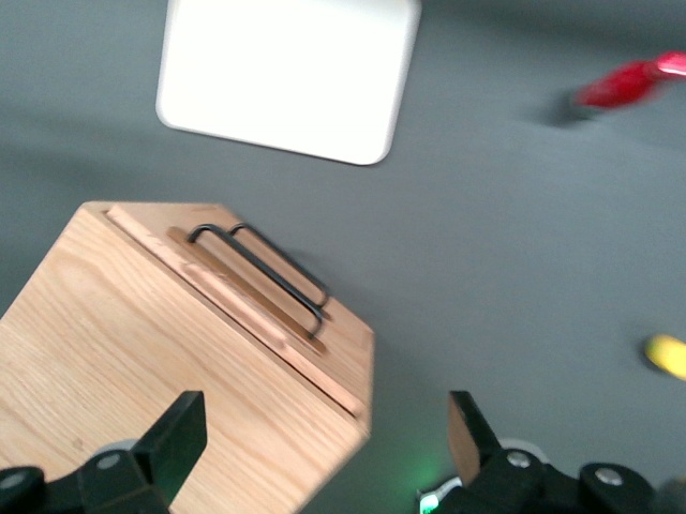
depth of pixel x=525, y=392 28.2in.
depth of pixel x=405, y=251 27.5in.
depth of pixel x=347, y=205 27.2in.
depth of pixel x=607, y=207 26.3in.
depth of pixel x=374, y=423 29.2in.
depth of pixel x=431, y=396 28.7in.
